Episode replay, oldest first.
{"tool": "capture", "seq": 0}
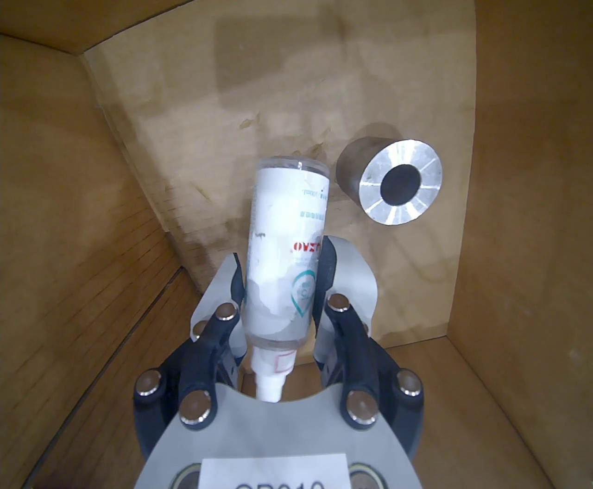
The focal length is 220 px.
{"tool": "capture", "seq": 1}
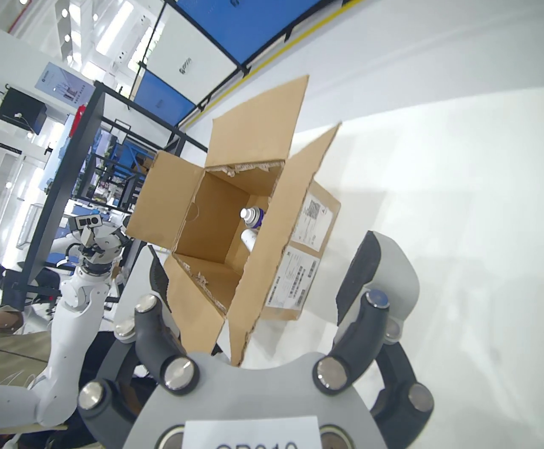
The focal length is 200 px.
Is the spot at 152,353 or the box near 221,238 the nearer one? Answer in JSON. {"estimate": "spot at 152,353"}
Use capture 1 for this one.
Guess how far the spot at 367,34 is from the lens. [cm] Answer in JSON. {"estimate_cm": 135.2}
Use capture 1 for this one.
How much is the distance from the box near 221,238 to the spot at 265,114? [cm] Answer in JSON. {"estimate_cm": 34.1}
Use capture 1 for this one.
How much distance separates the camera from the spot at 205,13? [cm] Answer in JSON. {"estimate_cm": 212.1}
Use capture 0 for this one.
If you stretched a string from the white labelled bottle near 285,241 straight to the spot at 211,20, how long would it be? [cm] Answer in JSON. {"estimate_cm": 14.4}
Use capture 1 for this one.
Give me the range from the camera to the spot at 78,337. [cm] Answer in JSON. {"estimate_cm": 50.1}
